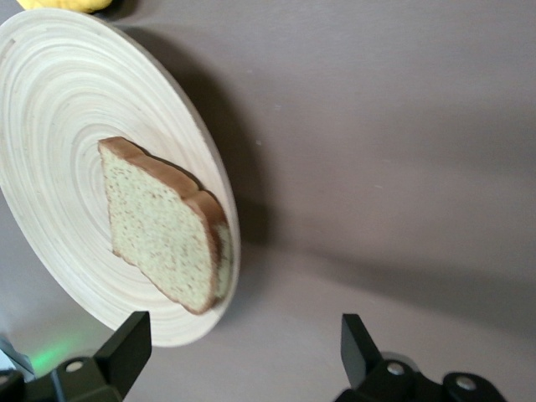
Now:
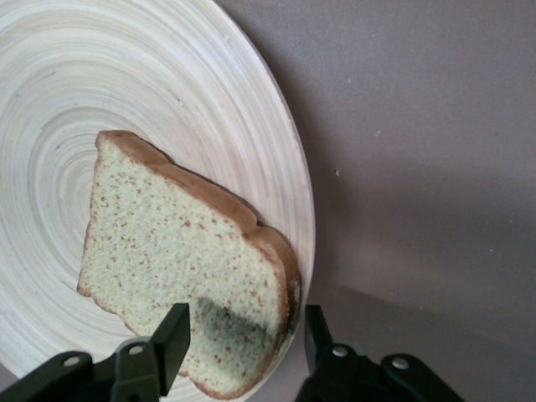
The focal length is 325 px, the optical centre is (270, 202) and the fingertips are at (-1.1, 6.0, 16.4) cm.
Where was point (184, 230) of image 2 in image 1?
[153, 200]
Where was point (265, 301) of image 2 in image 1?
[201, 241]
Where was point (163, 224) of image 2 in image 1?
[143, 198]
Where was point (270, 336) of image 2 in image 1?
[209, 265]
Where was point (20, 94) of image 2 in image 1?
[54, 122]
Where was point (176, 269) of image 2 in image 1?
[155, 228]
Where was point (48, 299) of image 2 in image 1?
[102, 262]
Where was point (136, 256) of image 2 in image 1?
[136, 223]
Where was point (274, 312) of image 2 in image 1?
[207, 248]
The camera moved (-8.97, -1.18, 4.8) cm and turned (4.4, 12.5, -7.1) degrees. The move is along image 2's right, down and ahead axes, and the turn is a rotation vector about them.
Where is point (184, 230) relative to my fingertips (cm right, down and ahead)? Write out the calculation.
Match in image 1: (153, 200)
Lens distortion: small
With the camera's turn undone = (153, 200) rotated by (-4.4, -12.5, 7.1) degrees = (64, 205)
Parallax in x = 64 − 184 = -120 px
Pixels from centre = 64 − 270 = -206 px
Depth = (focal length × move right − pixels from centre × move ahead) ÷ parallax = (325 × (-8.97) − (-206) × 4.8) ÷ (-120) = (-2915.25 − (-988.8)) ÷ (-120) = -1926.45 ÷ (-120) = 16.1 cm
Right of the camera = (x − centre x) × depth ÷ focal length = (184 − 270) × 16.1 ÷ 325 = -4.3 cm
Down from the camera = (y − centre y) × depth ÷ focal length = (230 − 202) × 16.1 ÷ 325 = 1.4 cm
Offset = (right, down, depth) − fingertips = (-4.3, 1.4, 16.1) − (-1.1, 6.0, 16.4) = (-3.2, -4.6, -0.3) cm
If I closed now, would that point be between the fingertips? no
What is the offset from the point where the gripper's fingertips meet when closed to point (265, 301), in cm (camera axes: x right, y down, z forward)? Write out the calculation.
Match in image 1: (201, 241)
Lens distortion: small
With the camera's turn undone = (201, 241) rotated by (-4.4, -12.5, 7.1) degrees = (114, 256)
Parallax in x = 114 − 265 = -151 px
Pixels from centre = 114 − 270 = -156 px
Depth = (focal length × move right − pixels from centre × move ahead) ÷ parallax = (325 × (-8.97) − (-156) × 4.8) ÷ (-151) = (-2915.25 − (-748.8)) ÷ (-151) = -2166.45 ÷ (-151) = 14.3 cm
Right of the camera = (x − centre x) × depth ÷ focal length = (265 − 270) × 14.3 ÷ 325 = -0.2 cm
Down from the camera = (y − centre y) × depth ÷ focal length = (301 − 202) × 14.3 ÷ 325 = 4.4 cm
Offset = (right, down, depth) − fingertips = (-0.2, 4.4, 14.3) − (-1.1, 6.0, 16.4) = (0.9, -1.6, -2.1) cm
If I closed now, would that point be between the fingertips? maybe
